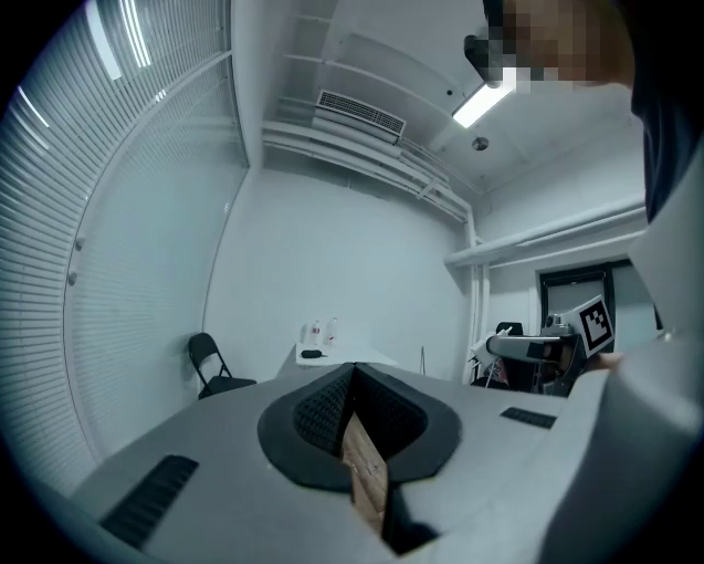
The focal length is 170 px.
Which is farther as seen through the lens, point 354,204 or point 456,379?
point 456,379

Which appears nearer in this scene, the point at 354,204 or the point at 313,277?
the point at 313,277

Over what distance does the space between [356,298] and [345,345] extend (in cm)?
53.2

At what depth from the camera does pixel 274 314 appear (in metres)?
1.535

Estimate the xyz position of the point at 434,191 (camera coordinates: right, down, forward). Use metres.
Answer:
(1.176, -1.280, 2.057)

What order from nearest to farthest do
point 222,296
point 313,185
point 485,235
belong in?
point 222,296 → point 313,185 → point 485,235

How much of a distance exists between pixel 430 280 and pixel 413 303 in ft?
1.515

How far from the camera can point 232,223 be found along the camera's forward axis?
135.9 centimetres

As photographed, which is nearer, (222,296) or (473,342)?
(222,296)

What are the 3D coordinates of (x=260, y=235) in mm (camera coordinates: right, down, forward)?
(-948, -486, 1566)

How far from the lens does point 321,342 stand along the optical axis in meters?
1.648

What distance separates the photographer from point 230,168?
3.429ft

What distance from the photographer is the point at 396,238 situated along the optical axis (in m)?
2.135

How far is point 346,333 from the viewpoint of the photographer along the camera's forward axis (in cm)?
175.5

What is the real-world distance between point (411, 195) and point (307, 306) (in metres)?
2.242

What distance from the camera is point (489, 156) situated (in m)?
1.615

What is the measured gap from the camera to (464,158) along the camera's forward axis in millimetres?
1823

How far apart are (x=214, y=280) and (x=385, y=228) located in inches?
77.61

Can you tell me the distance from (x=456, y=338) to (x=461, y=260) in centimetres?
124.0

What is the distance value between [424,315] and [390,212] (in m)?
1.486

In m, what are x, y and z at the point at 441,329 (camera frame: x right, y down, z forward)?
(1.311, 0.692, 2.232)

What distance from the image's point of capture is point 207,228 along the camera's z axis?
98.9cm

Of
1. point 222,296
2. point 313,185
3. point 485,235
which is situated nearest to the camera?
point 222,296
